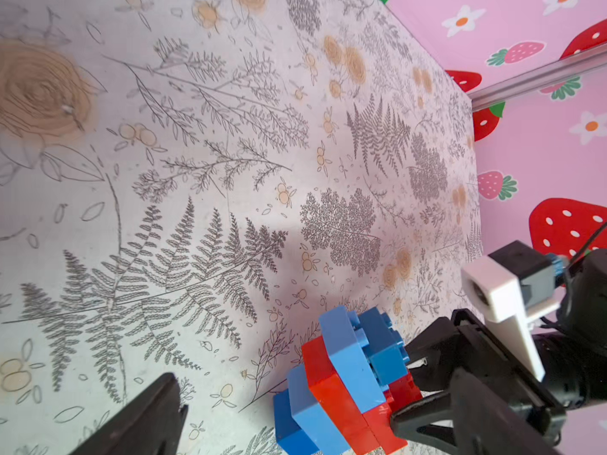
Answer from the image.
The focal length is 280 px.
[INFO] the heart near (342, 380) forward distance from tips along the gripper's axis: 0.053 meters
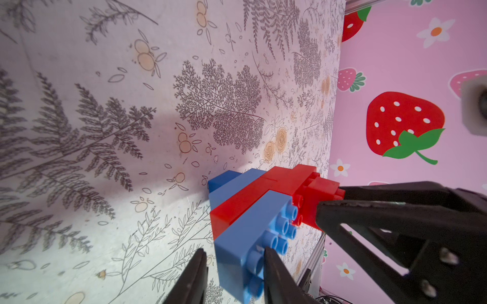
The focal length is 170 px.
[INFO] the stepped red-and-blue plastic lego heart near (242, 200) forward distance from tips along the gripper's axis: 0.033 meters
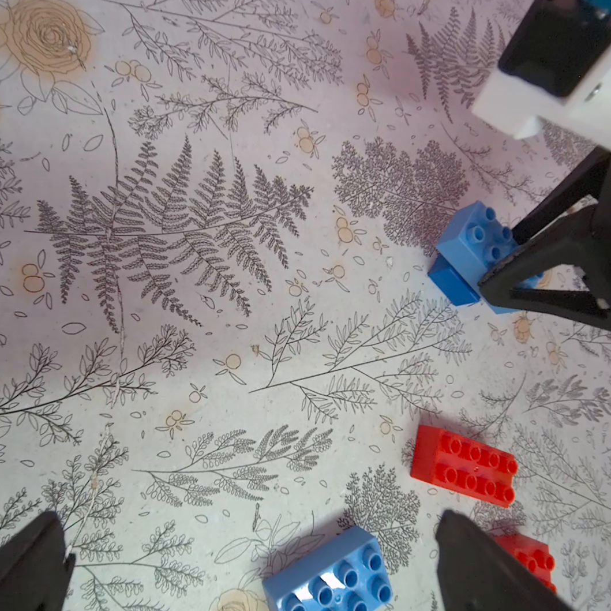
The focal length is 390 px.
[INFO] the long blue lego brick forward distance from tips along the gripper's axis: 0.159 meters
